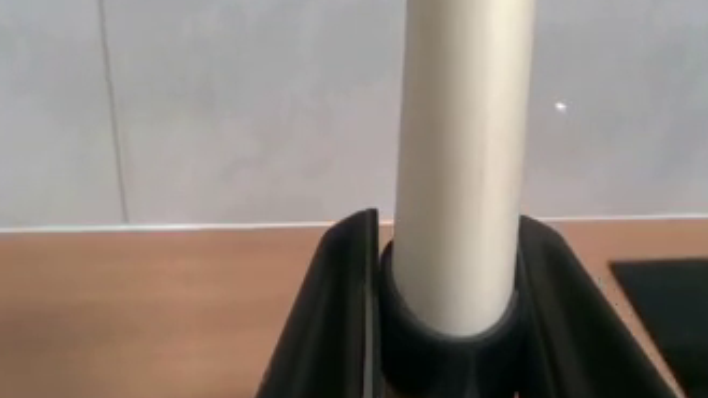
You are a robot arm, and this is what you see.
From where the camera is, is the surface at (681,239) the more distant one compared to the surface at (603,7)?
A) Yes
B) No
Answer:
A
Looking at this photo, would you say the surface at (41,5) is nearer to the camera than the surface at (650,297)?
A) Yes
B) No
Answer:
A
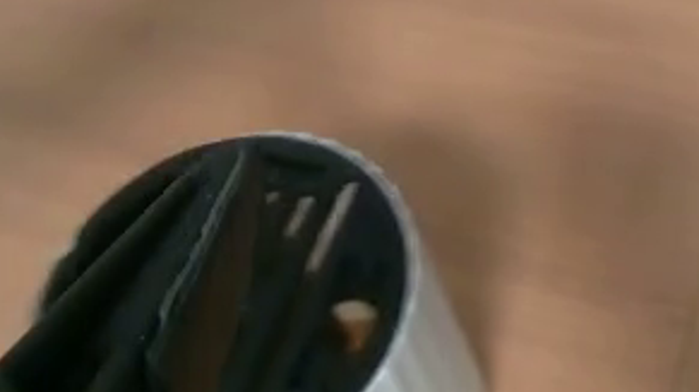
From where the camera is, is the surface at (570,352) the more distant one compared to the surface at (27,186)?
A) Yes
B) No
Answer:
B
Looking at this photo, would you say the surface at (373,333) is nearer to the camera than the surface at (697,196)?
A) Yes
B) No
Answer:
A
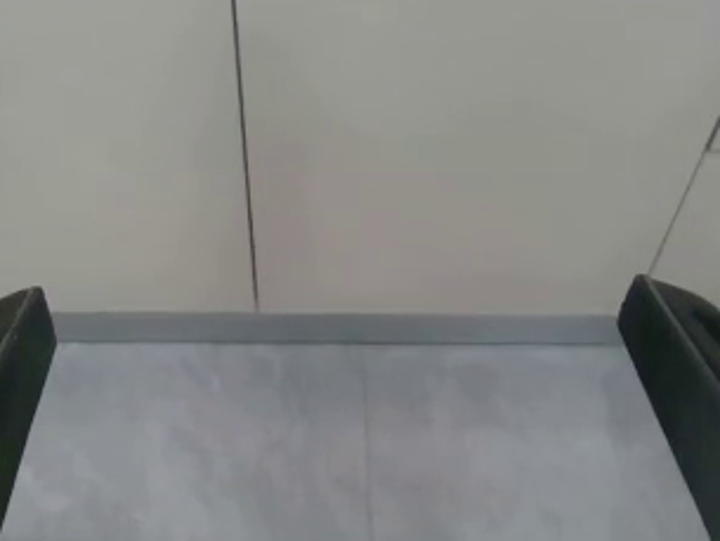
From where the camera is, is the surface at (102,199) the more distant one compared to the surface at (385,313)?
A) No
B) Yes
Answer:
A
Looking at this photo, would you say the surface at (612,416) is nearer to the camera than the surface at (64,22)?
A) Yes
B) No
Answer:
B
